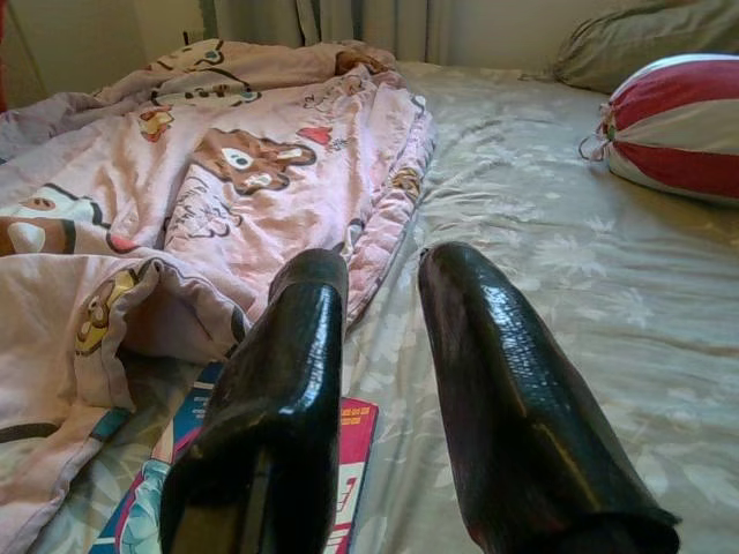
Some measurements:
Which is further off, the book at pixel <348, 463> or the surface at <92, 267>? Use a full sentence.
=> Between the book at pixel <348, 463> and the surface at <92, 267>, the greater distance from the camera belongs to the surface at <92, 267>.
From the camera's point of view, is the surface at <146, 84> more than 200 centimetres away?
=> no
Answer this for the image: the surface at <394, 283> closer to the camera than the surface at <619, 396>?
=> no
How much distance separates the camera from the surface at <607, 74>? Use a full sentence.
=> From the viewpoint of this photo, the surface at <607, 74> is 110.4 centimetres away.
